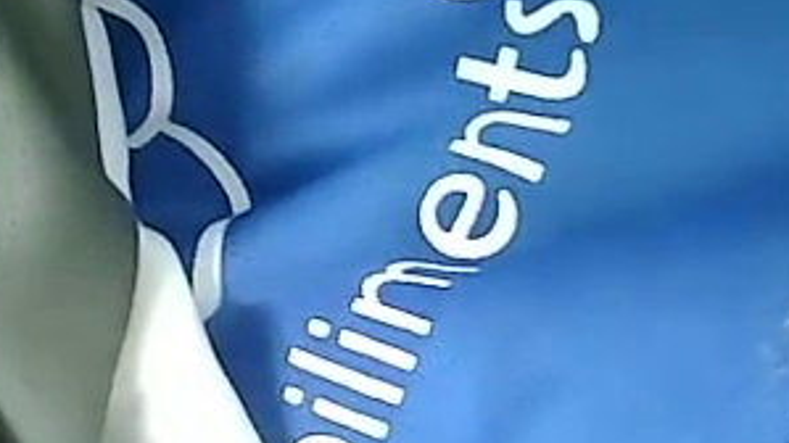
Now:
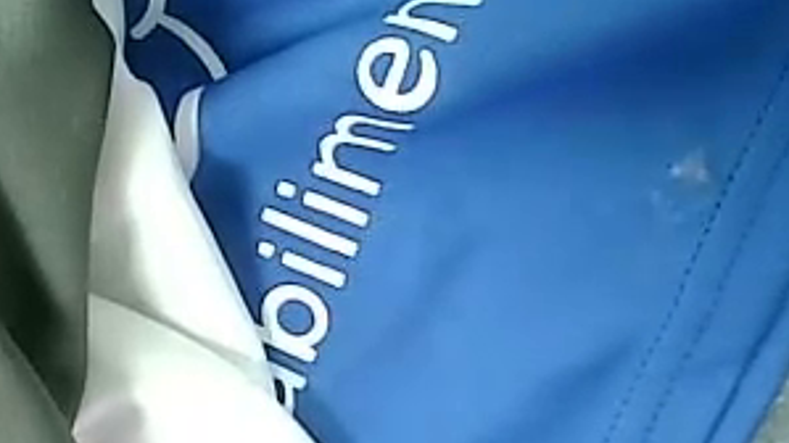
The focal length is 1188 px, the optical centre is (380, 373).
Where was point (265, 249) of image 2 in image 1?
[292, 395]
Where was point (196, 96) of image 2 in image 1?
[218, 233]
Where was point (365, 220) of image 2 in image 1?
[412, 363]
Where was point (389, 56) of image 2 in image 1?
[459, 196]
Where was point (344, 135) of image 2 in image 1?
[394, 275]
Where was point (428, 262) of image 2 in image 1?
[488, 412]
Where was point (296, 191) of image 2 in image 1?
[331, 329]
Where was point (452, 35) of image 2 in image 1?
[537, 174]
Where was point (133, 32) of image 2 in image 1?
[131, 142]
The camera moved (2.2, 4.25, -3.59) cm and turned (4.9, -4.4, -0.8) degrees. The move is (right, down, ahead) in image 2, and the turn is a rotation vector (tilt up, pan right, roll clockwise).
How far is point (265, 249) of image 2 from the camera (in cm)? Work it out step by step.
Match in image 1: (292, 395)
Lens distortion: small
Without the rotation = (292, 395) rotated by (-4.9, 4.4, 0.8) degrees = (382, 496)
Shift in y = 496 - 249 = 247 px
Pixels from centre = 496 - 373 = 123 px
Depth = (focal length * move down - pixels from centre * move ahead) / shift = (1188 * 4.25 - 123 * (-3.59)) / 247 = (5049 - (-441.57)) / 247 = 5490.57 / 247 = 22.2 cm
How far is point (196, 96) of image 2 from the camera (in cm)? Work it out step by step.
Match in image 1: (218, 233)
Lens distortion: small
Without the rotation = (218, 233) rotated by (-4.9, 4.4, 0.8) degrees = (312, 334)
Shift in y = 334 - 96 = 238 px
Pixels from centre = 334 - 373 = -39 px
Depth = (focal length * move down - pixels from centre * move ahead) / shift = (1188 * 4.25 - (-39) * (-3.59)) / 238 = (5049 - 140.01) / 238 = 4908.99 / 238 = 20.6 cm
